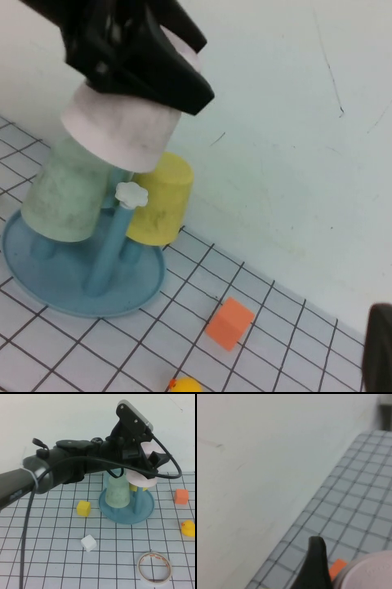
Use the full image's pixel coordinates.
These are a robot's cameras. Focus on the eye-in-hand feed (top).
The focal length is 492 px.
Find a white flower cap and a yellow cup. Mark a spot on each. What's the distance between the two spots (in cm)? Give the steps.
White flower cap: pixel (131, 195), depth ≈ 39.4 cm
Yellow cup: pixel (160, 200), depth ≈ 44.4 cm
Offset in the image plane ≈ 1.9 cm
Depth offset = 44.4 − 39.4 = 5.0 cm
Distance = √(offset in the image plane² + depth offset²) = √(1.9² + 5.0²) = 5.3 cm
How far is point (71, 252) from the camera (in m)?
0.487
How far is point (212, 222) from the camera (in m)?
0.578
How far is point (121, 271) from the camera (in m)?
0.493
